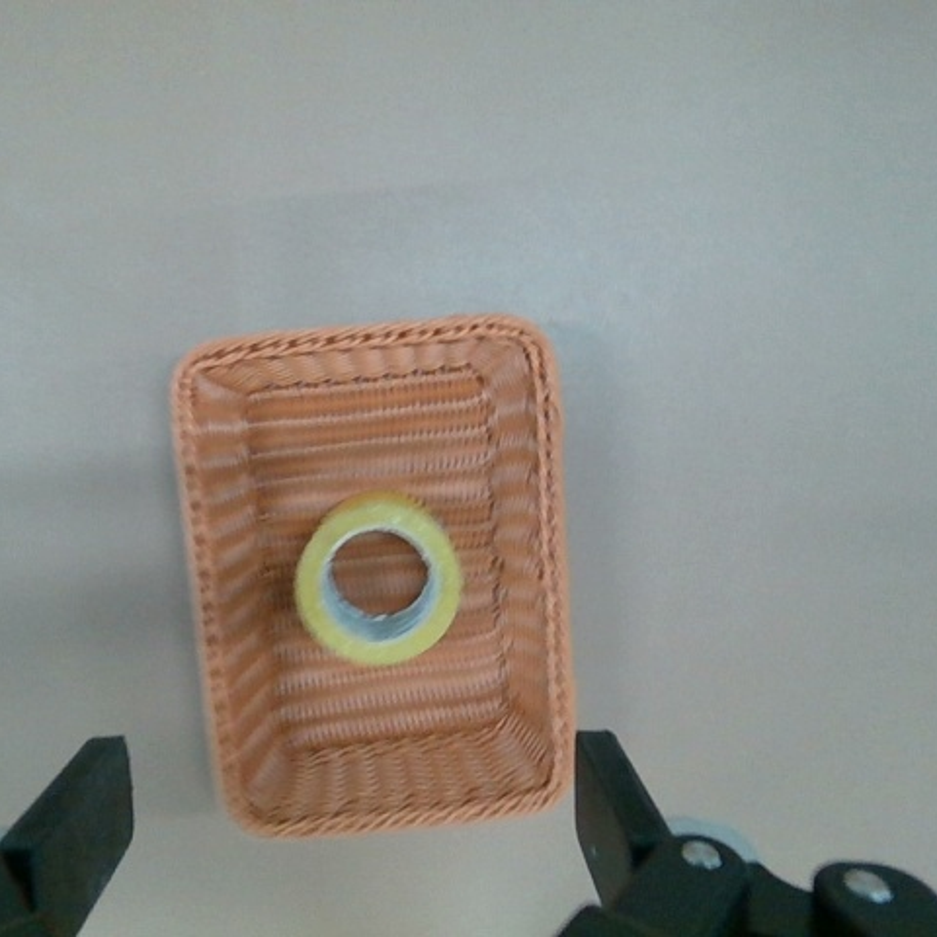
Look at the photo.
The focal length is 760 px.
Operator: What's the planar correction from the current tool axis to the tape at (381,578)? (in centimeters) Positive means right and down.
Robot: [-0.1, 6.4]
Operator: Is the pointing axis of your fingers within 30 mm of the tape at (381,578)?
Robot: no
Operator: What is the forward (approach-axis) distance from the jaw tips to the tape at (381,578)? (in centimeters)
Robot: 38.7
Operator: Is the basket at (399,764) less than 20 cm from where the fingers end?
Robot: no
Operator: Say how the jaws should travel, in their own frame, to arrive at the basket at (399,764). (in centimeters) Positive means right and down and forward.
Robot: [1.1, 20.0, 37.0]
